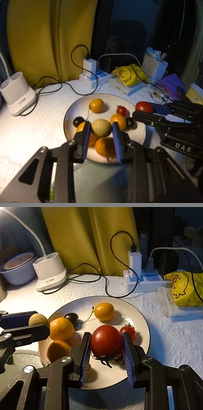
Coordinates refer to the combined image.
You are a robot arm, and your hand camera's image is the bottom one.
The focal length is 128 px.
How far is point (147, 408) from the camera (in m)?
0.04
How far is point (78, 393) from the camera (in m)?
0.14
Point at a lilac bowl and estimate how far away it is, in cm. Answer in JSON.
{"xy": [18, 269], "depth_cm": 30.8}
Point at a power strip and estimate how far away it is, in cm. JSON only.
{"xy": [141, 280], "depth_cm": 29.2}
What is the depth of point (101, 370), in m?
0.16
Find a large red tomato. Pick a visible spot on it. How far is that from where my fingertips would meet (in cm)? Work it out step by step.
Where the fingertips would meet: pixel (107, 337), depth ≈ 12.9 cm
Large red tomato: pixel (105, 339), depth ≈ 10.1 cm
Forward = object depth - fingertip depth = 10.1 - 12.9 = -2.8 cm
Right of the fingertips ≈ -0.2 cm
Down from the fingertips ≈ -0.6 cm
Straight-line distance = √(forward² + right² + down²) = √((-2.8)² + (-0.2)² + (-0.6)²) = 2.9 cm
